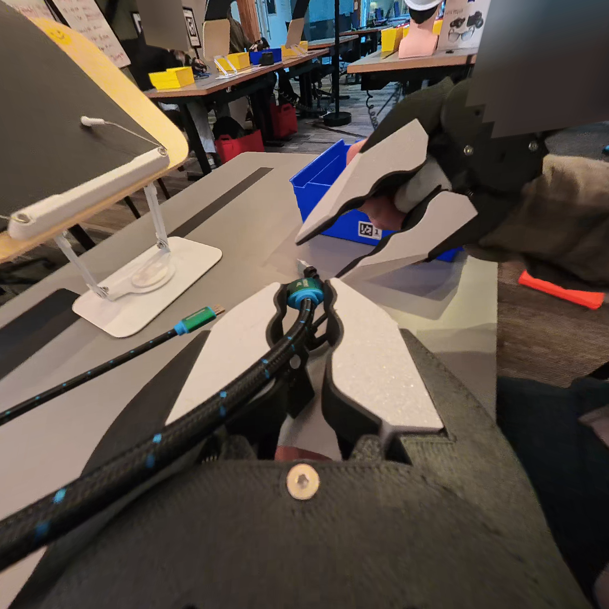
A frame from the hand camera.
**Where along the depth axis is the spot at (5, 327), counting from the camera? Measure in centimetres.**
41.7 cm

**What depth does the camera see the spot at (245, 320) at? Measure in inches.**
3.8 in

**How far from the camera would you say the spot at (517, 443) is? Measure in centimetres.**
26.4 cm

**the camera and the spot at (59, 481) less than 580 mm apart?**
Yes

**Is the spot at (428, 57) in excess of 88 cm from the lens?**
Yes

